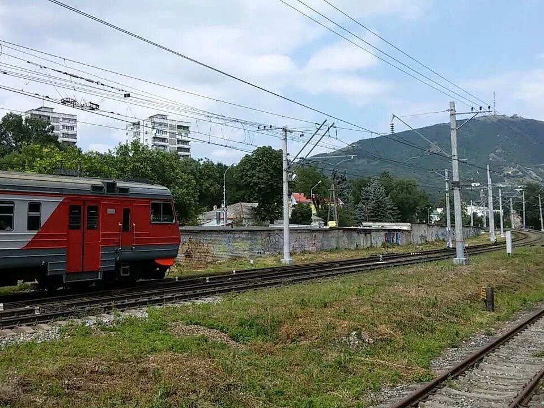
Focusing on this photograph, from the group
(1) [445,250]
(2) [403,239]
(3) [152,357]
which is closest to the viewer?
(3) [152,357]

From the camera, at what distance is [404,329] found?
11852mm

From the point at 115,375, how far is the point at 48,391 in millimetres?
1035

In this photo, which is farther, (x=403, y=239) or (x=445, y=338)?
(x=403, y=239)

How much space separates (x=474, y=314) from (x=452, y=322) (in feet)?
5.44

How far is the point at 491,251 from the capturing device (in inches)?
1523

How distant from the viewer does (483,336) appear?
12.4m

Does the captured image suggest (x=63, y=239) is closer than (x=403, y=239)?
Yes

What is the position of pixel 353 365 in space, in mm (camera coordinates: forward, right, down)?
(9156, 1468, 2915)

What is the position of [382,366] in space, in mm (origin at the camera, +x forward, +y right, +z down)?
(9271, 2015, 2970)

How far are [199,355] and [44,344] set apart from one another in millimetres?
2635

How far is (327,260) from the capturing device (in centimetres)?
3216

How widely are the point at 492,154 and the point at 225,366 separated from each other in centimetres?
5460

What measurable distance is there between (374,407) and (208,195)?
73.5m

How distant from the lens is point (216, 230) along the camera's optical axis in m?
28.5

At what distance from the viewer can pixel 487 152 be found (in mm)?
54960

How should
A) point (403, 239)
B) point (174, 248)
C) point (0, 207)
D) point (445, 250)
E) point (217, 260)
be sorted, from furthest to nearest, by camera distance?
point (403, 239)
point (445, 250)
point (217, 260)
point (174, 248)
point (0, 207)

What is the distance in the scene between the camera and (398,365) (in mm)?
9305

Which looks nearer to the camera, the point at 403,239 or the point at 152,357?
the point at 152,357

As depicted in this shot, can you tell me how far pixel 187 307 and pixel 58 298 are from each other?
3.46 meters

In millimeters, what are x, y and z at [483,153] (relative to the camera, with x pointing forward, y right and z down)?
(53166, 22087, -5244)

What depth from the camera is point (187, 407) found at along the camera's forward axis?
259 inches

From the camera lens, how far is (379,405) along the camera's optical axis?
7.43 meters
